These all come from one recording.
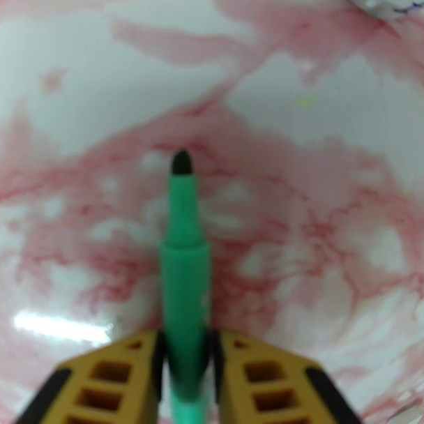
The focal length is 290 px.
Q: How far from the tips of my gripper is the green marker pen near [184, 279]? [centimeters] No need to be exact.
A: 3
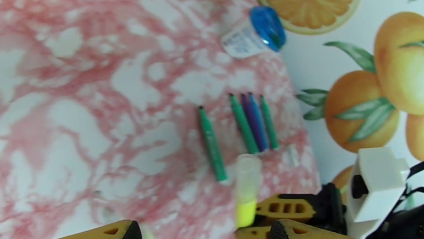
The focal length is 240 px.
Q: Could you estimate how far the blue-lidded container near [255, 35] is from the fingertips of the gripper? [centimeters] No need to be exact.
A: 37
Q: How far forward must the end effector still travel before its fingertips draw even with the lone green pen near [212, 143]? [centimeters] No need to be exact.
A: 24
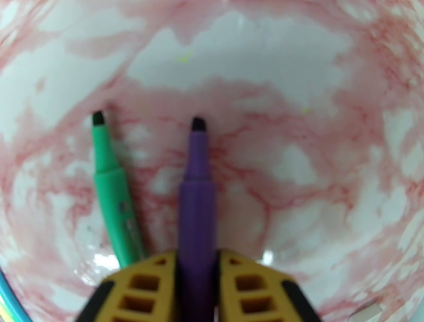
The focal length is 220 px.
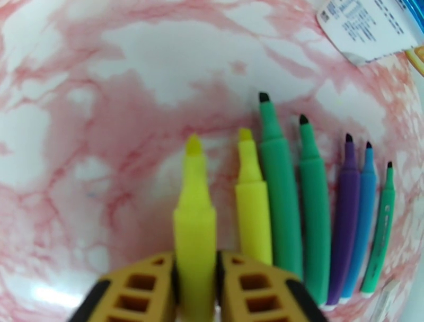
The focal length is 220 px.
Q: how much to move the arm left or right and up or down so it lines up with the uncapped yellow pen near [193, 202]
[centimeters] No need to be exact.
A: left 0 and up 4
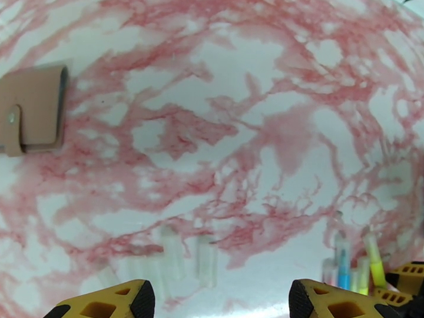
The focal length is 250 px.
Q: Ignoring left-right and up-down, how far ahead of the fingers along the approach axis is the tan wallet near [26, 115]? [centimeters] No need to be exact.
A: 11
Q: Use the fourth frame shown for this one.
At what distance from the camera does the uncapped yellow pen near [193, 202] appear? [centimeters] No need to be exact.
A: 8
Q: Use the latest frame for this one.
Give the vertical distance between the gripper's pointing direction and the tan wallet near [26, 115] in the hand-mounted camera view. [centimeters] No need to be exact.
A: up 5
